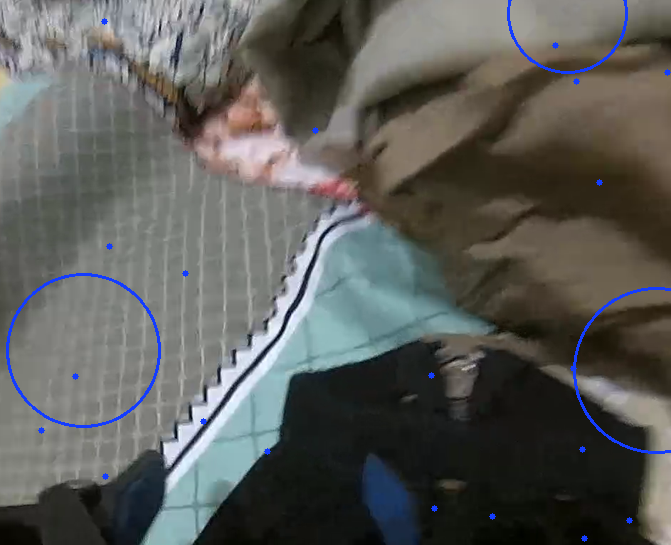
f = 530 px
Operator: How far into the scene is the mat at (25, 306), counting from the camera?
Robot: 20.8 cm from the camera.
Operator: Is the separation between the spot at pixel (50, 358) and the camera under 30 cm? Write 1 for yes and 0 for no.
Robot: 1
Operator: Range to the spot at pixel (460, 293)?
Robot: It's 18.2 cm away.
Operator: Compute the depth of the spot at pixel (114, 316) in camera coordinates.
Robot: It's 22.2 cm away.
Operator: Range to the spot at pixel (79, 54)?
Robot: 25.6 cm, roughly.
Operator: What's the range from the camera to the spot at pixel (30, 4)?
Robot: The depth is 42.3 cm.
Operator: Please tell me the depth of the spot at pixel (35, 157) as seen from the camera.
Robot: About 21.4 cm.
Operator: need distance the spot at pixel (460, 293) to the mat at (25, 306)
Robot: Looks like 18.4 cm.
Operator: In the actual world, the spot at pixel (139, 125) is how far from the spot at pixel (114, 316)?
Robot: approx 9.2 cm
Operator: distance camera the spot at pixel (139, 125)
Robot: Looks like 23.3 cm.
